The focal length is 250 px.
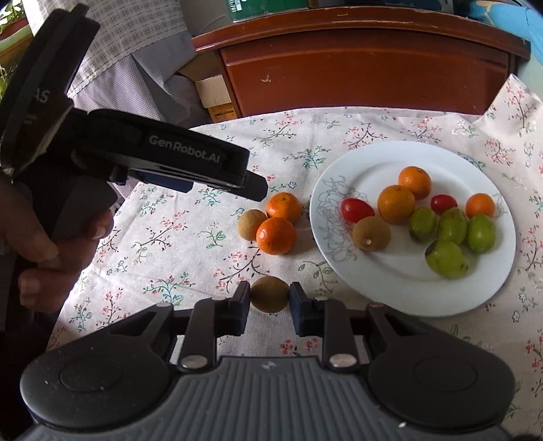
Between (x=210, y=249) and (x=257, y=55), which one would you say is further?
(x=257, y=55)

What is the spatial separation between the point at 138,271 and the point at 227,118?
444 millimetres

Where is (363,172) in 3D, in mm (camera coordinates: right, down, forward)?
(99, -59, 247)

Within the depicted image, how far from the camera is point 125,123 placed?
0.293 ft

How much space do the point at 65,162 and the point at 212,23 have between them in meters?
0.797

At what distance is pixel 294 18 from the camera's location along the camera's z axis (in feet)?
0.758

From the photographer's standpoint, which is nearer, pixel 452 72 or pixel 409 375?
pixel 409 375

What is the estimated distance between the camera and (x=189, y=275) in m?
0.230

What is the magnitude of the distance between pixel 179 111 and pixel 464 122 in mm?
570

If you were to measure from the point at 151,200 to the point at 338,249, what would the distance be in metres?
0.260

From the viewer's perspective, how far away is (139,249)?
0.270 m

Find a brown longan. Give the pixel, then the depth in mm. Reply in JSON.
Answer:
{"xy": [270, 293], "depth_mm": 135}

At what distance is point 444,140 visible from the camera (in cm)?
26.0

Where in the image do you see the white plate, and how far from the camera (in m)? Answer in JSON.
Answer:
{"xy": [390, 271], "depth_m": 0.175}

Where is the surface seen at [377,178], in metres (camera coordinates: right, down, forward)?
(0.113, -0.051, 0.241)

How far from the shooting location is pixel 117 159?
100mm

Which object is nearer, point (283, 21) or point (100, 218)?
point (100, 218)

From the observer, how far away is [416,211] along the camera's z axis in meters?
0.184

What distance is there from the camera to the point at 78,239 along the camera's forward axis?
11.3 centimetres
